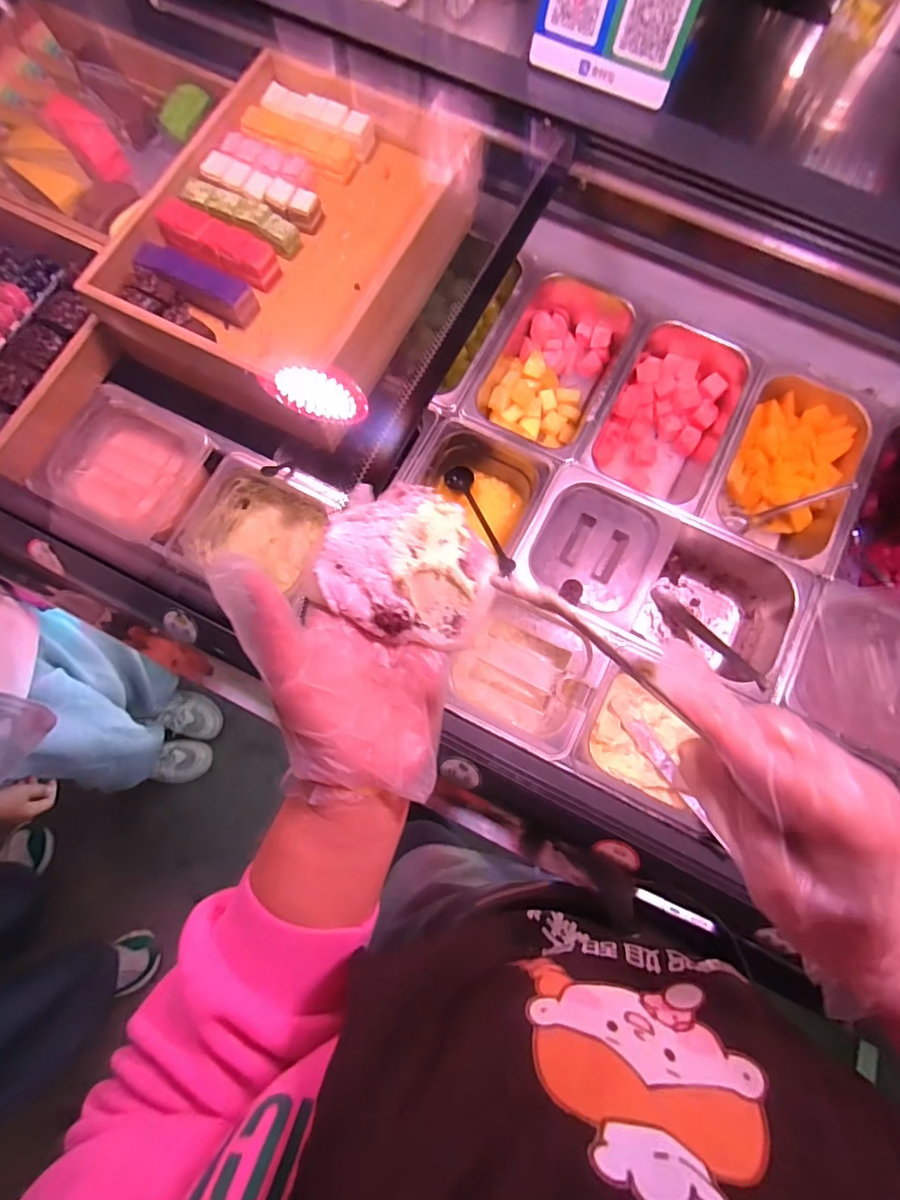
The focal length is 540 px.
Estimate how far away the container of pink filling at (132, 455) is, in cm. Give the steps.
Edge pixels: (65, 431), (194, 499)
True size across the line of sight: about 18.8 cm
Size in pixels = sqrt((194 - 65)^2 + (499 - 431)^2) = 146 px
Depth = focal length * true size / size in pixels = 540 * 18.8 / 146 = 69.5 cm
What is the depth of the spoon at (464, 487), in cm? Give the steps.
Edge pixels: (452, 467), (515, 569)
True size across the line of sight: about 15.3 cm
Size in pixels = sqrt((515 - 452)^2 + (569 - 467)^2) = 120 px
Depth = focal length * true size / size in pixels = 540 * 15.3 / 120 = 68.8 cm
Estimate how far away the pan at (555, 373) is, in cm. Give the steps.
Edge pixels: (594, 285), (514, 436)
True size across the line of sight: about 23.8 cm
Size in pixels = sqrt((594 - 514)^2 + (436 - 285)^2) = 171 px
Depth = focal length * true size / size in pixels = 540 * 23.8 / 171 = 75.2 cm
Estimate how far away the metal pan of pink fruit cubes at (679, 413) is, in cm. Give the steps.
Edge pixels: (710, 336), (634, 491)
True size across the line of sight: about 23.7 cm
Size in pixels = sqrt((710 - 634)^2 + (491 - 336)^2) = 173 px
Depth = focal length * true size / size in pixels = 540 * 23.7 / 173 = 74.0 cm
